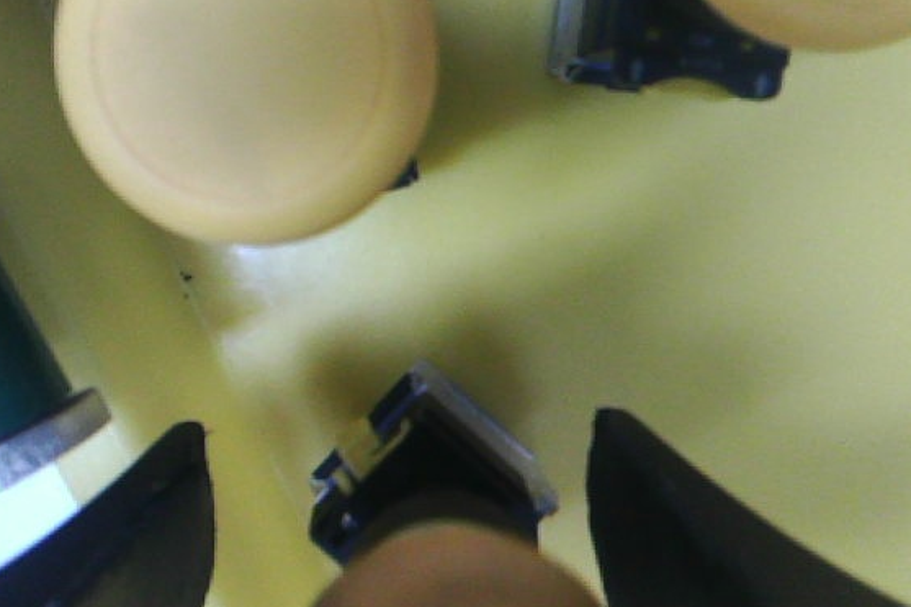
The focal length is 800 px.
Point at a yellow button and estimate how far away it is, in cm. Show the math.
Pixel: (246, 41)
Opposite edges: (56, 63), (435, 63)
Apparent span = 435 − 56 = 379 px
True span ≈ 3.8 cm
Depth = focal length × true span / apparent span = 800 × 3.8 / 379 = 8.0 cm
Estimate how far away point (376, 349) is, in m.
0.161
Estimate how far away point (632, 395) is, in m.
0.163
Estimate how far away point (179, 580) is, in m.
0.097
